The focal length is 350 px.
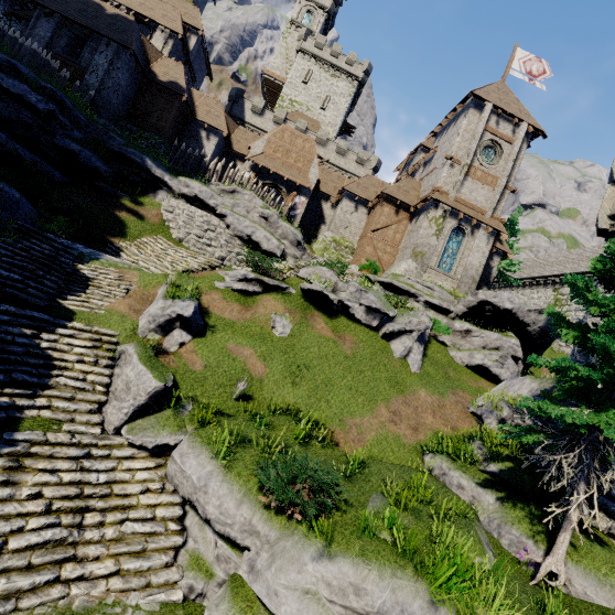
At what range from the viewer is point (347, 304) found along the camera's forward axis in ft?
59.3

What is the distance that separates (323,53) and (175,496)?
2370 inches

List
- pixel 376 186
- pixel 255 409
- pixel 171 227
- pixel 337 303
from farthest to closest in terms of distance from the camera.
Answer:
pixel 376 186 → pixel 171 227 → pixel 337 303 → pixel 255 409

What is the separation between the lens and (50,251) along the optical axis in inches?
560

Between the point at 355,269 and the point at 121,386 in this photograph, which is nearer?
the point at 121,386

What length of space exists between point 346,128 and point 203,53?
27371mm

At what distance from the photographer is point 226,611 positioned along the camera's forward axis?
284 inches

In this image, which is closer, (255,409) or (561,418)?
(561,418)

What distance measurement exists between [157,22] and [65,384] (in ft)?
108

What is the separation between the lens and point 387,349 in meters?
18.1

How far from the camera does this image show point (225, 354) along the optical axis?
1358 centimetres

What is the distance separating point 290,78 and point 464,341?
157 ft

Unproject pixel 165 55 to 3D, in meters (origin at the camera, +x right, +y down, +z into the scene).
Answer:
(-12.08, -21.55, 30.29)

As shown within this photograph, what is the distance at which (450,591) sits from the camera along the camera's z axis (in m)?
6.33

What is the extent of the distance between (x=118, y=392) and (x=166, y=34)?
32832mm

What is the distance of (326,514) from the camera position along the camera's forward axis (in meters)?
7.74

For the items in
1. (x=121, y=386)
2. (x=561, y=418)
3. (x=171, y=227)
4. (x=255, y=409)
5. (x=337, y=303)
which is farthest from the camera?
(x=171, y=227)

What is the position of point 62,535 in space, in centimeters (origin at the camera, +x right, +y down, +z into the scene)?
(-504, 468, 749)

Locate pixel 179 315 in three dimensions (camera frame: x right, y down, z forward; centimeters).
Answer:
(-472, 30, 1317)

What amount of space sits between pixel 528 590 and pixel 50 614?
31.0ft

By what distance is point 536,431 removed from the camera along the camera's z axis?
920 centimetres

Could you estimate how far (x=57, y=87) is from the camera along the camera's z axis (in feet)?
58.3

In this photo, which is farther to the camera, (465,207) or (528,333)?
(465,207)
